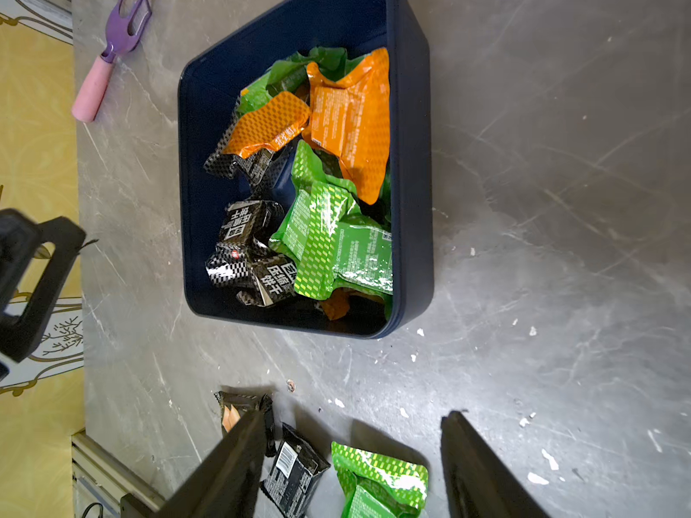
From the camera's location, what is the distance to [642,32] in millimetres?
140

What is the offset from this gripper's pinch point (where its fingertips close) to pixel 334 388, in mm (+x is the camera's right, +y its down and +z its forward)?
(-10, 46, 138)

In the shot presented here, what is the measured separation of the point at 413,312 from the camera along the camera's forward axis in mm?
167

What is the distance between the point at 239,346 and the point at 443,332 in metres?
0.200

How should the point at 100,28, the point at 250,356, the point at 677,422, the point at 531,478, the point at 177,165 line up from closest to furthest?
the point at 677,422
the point at 531,478
the point at 250,356
the point at 177,165
the point at 100,28

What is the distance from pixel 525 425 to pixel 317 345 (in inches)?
5.84

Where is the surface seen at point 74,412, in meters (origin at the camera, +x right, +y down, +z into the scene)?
(-0.506, 0.266, 0.539)

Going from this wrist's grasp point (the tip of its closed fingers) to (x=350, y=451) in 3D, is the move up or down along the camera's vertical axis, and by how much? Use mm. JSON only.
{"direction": "down", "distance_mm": 78}

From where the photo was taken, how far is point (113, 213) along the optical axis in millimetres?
426

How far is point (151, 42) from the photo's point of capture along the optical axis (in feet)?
1.195

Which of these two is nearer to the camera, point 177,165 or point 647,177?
point 647,177

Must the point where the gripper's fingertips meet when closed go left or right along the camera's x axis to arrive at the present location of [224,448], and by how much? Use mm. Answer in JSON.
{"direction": "left", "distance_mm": 32}

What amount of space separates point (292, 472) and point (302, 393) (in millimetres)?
54

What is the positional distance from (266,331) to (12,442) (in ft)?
1.840

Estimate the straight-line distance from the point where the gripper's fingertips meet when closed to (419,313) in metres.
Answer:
0.101

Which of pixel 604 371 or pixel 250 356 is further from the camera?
pixel 250 356

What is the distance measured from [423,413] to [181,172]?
0.253 m

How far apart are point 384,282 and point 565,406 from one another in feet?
0.378

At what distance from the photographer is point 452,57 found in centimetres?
18.3

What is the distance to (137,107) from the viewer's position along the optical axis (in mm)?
384

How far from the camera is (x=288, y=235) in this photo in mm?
214

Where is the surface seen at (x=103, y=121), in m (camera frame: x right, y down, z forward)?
(-0.362, -0.192, 0.435)

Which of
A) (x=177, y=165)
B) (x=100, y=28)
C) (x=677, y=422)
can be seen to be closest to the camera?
(x=677, y=422)

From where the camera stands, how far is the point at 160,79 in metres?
0.354

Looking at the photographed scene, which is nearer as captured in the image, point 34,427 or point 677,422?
point 677,422

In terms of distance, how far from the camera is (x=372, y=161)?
16.4cm

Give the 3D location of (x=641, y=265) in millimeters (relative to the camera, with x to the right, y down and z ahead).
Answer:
(144, 3, 141)
